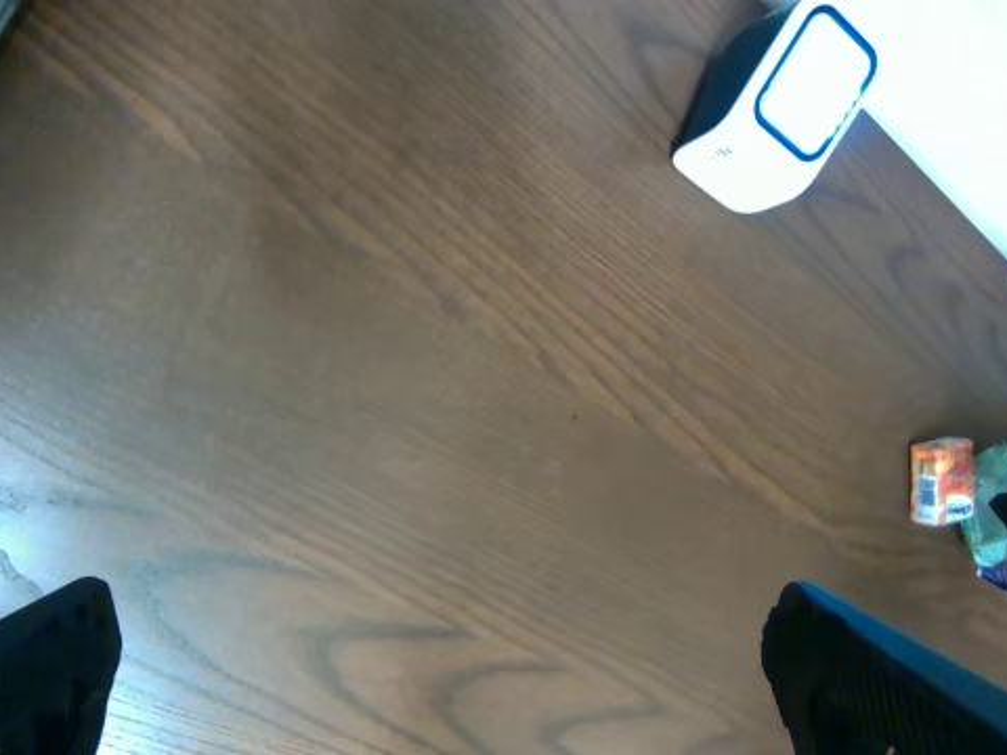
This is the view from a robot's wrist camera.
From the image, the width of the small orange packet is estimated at 5.5 centimeters.
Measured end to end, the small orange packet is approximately 8.0 centimeters.
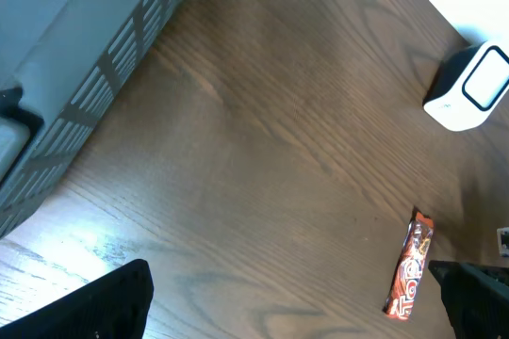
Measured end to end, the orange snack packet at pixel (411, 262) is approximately 17.7 centimeters.
